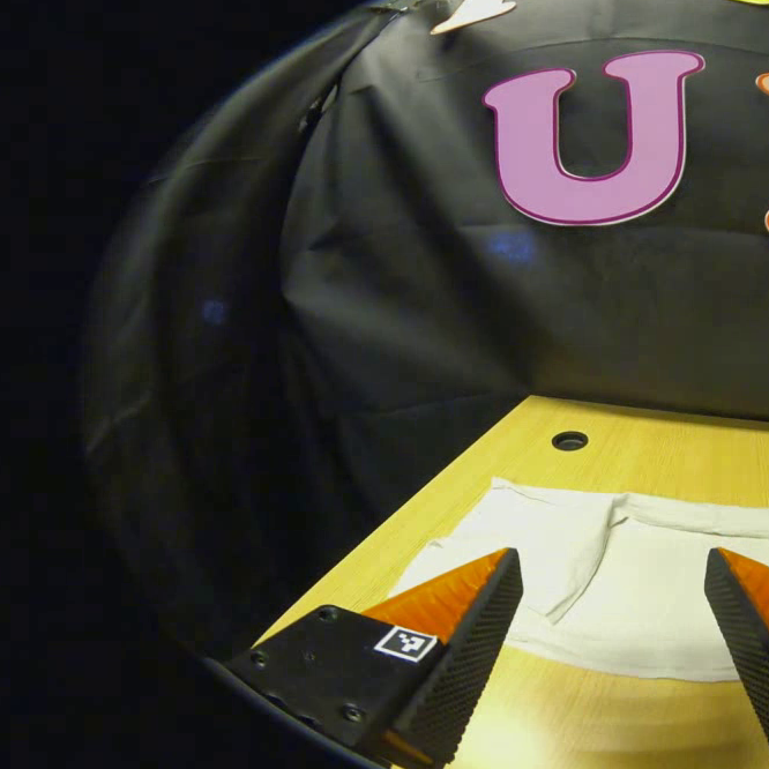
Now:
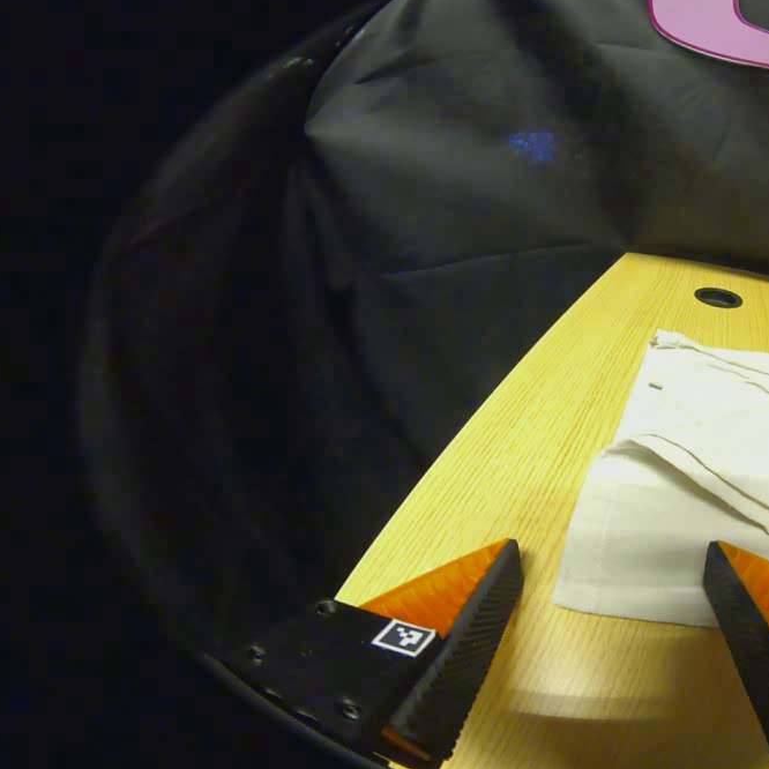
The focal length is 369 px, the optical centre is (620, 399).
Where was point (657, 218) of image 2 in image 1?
[545, 368]
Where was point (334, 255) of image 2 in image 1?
[321, 395]
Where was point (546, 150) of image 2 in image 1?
[451, 315]
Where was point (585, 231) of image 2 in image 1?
[494, 382]
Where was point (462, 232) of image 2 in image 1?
[403, 387]
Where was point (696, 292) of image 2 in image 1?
[554, 437]
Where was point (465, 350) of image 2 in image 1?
[417, 468]
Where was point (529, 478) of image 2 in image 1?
[399, 558]
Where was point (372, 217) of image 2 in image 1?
[343, 372]
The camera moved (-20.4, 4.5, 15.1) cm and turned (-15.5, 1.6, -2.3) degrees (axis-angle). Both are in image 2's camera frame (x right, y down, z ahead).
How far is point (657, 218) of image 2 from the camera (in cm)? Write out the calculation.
Match in image 1: (545, 368)
Lens distortion: too large to triangulate
Estimated depth ≈ 42.7 cm
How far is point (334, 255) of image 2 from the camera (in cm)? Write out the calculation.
Match in image 1: (321, 395)
Lens distortion: too large to triangulate
Estimated depth ≈ 35.4 cm
